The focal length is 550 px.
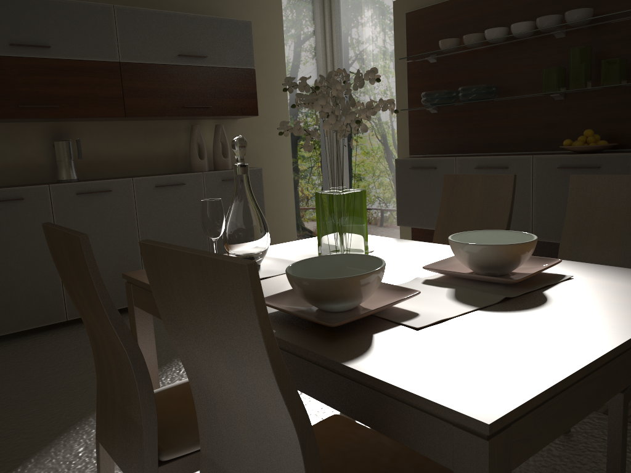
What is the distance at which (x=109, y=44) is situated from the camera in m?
3.89

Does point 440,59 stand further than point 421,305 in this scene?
Yes

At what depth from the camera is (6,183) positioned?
12.7 feet

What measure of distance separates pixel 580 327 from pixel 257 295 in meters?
0.69

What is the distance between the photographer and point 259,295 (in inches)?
31.0

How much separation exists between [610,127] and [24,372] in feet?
12.7

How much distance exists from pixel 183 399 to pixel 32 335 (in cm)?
270

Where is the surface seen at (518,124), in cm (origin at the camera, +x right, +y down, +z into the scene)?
(149, -82, 401)

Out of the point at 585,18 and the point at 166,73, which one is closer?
the point at 585,18

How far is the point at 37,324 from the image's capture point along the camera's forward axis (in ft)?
12.3

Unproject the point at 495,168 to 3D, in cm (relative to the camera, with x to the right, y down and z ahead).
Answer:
(125, -47, 380)

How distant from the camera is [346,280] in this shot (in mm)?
1157

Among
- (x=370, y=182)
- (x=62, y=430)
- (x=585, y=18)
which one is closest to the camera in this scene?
(x=62, y=430)

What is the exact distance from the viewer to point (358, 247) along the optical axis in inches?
63.3

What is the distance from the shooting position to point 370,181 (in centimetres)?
553

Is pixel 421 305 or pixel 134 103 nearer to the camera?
pixel 421 305

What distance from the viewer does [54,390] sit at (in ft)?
9.28

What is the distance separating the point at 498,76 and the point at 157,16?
102 inches

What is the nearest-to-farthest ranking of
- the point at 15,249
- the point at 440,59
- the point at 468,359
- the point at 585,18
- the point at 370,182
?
the point at 468,359 → the point at 585,18 → the point at 15,249 → the point at 440,59 → the point at 370,182

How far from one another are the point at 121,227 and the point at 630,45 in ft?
11.9

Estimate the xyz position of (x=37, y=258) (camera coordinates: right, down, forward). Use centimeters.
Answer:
(-189, 15, 372)

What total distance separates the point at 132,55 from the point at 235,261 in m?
3.68

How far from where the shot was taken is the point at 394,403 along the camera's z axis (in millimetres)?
888
